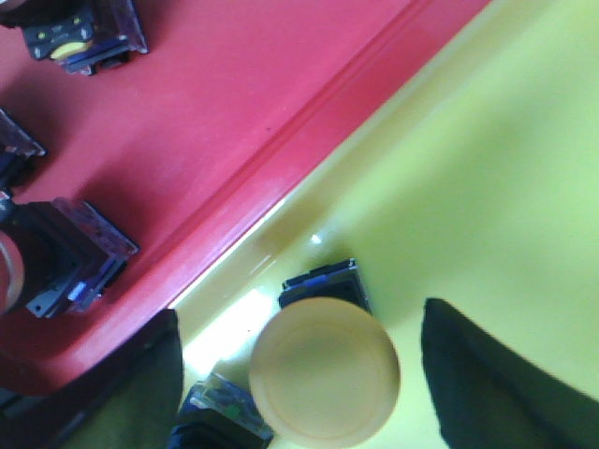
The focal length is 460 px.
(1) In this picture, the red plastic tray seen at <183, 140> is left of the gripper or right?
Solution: Hmm, left.
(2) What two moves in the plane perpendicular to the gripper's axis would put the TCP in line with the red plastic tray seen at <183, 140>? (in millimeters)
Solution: Shift 51 mm to the left and 31 mm up.
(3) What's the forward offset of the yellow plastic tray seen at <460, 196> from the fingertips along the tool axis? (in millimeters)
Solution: About 78 mm along the axis.
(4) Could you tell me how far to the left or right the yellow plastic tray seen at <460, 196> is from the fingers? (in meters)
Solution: That's 0.062 m to the right.
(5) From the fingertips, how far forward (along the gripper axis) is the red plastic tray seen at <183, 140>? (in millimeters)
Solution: 96 mm along the approach axis.
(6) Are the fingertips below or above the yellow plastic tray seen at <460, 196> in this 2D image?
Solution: The fingertips appear below the yellow plastic tray seen at <460, 196> in the 2D image.
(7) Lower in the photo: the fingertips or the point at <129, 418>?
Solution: The point at <129, 418> is lower in the photo.
